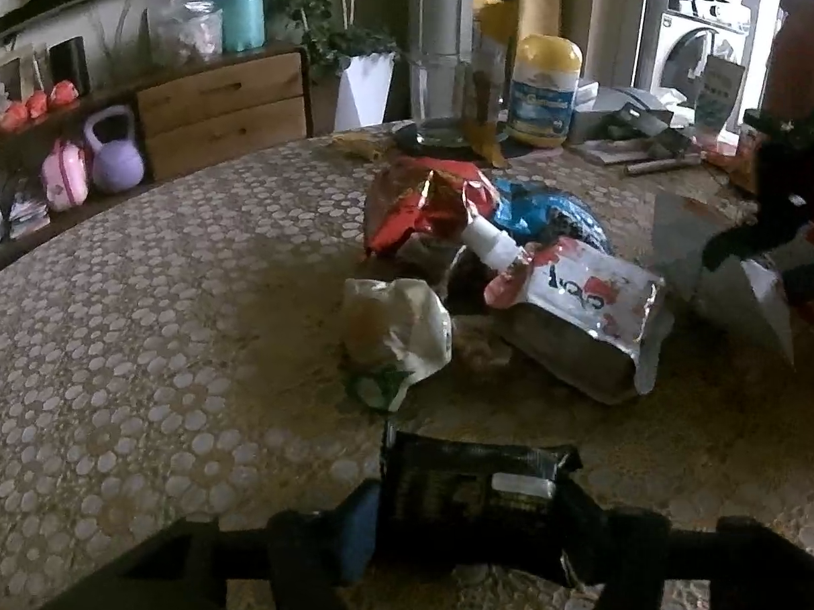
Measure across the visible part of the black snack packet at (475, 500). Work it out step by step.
Physical size ~ 3.5 cm
Edges: (467, 564), (483, 445)
Apparent size = sqrt((483 - 467)**2 + (564 - 445)**2) = 120 px
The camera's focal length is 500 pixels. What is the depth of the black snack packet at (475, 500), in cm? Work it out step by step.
Distance = focal length * physical size / apparent size = 500 * 3.5 / 120 = 14.6 cm
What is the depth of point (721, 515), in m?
0.173
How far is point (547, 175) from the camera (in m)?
0.401
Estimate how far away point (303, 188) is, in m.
0.364
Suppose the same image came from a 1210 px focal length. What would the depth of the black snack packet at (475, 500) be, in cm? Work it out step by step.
Distance = focal length * physical size / apparent size = 1210 * 3.5 / 120 = 35.3 cm
